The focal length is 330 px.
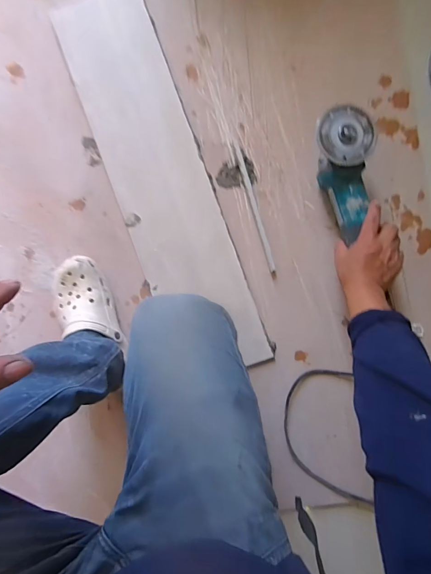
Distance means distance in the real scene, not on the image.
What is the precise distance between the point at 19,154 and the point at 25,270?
0.772 feet

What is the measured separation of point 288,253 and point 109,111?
0.446 m

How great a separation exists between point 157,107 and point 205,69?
4.65 inches

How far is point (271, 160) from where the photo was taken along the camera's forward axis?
64.5 cm

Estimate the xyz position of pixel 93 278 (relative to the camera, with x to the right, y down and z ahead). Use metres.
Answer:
(-0.235, -0.017, 0.628)

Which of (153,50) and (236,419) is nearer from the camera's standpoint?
(236,419)

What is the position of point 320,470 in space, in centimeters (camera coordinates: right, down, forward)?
(20.5, 36.1, 65.0)

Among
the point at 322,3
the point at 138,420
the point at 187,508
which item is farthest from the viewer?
the point at 322,3

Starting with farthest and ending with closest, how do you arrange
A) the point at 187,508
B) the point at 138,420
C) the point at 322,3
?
the point at 322,3
the point at 138,420
the point at 187,508

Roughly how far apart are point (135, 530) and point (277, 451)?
36.8 centimetres

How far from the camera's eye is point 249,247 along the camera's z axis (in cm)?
64.9

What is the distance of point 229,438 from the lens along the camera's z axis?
373 mm

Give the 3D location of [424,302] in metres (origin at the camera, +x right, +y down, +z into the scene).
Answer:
(0.398, 0.030, 0.641)

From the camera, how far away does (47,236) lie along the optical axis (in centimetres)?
67.8

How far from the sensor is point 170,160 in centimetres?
64.4

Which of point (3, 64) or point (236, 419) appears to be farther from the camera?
point (3, 64)

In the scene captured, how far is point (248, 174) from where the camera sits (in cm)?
63.3

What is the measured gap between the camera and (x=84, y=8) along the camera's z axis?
0.649m

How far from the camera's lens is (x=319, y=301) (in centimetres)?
64.8

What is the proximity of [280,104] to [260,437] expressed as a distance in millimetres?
586

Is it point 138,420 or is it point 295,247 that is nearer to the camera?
point 138,420

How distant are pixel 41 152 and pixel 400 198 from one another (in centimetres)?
70.7

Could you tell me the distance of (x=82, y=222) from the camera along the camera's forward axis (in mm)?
670
